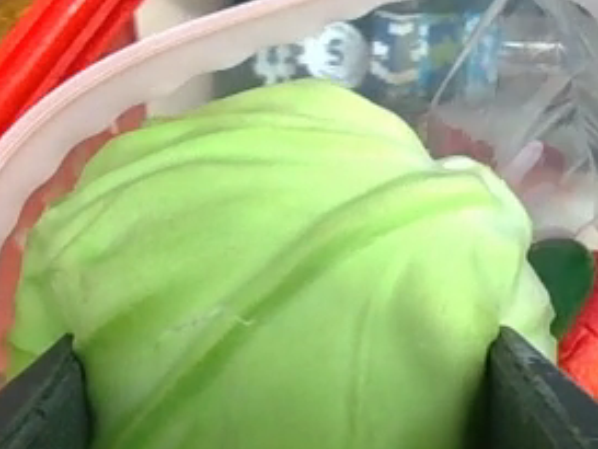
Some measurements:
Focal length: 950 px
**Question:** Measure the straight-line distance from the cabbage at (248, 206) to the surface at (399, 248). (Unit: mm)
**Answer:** 21

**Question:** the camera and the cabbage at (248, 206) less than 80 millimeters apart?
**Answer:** No

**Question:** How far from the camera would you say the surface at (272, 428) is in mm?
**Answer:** 124

